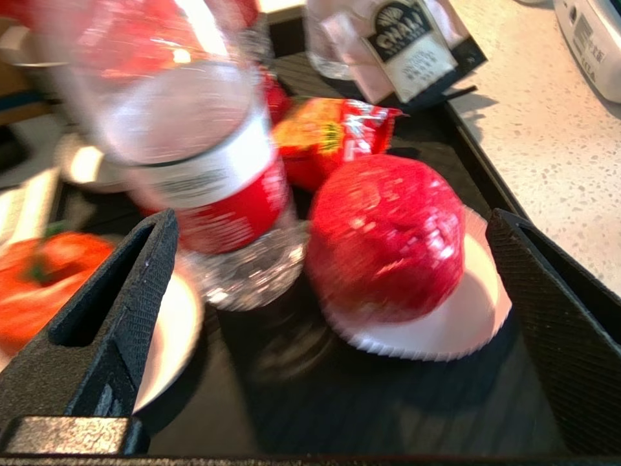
which farther pixel <457, 66> or pixel <330, 173> = Pixel <457, 66>
real distance pixel <418, 221> to pixel <453, 419> = 10.3 centimeters
dist pixel <319, 155> to pixel <330, 173> = 1.4 centimeters
